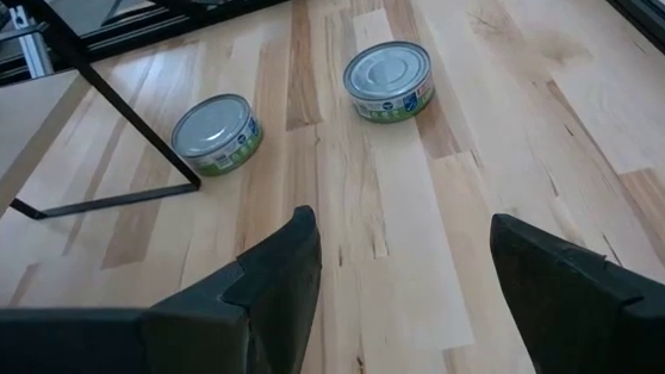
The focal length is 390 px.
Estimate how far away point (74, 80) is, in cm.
26.7
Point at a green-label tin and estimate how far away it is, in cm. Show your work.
Position in the image: (387, 74)
Opposite edges: (349, 92), (431, 72)
Span in pixels = √((431 − 349)² + (92 − 72)²) = 84 px
Real span ≈ 7.8 cm
Depth = focal length × real span / span in pixels = 390 × 7.8 / 84 = 36.2 cm
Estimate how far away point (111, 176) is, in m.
0.428
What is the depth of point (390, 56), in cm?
38.3
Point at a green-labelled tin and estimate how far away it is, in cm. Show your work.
Position in the image: (218, 129)
Opposite edges: (189, 164), (249, 104)
Span in pixels = √((249 − 189)² + (164 − 104)²) = 85 px
Real span ≈ 8.2 cm
Depth = focal length × real span / span in pixels = 390 × 8.2 / 85 = 37.6 cm
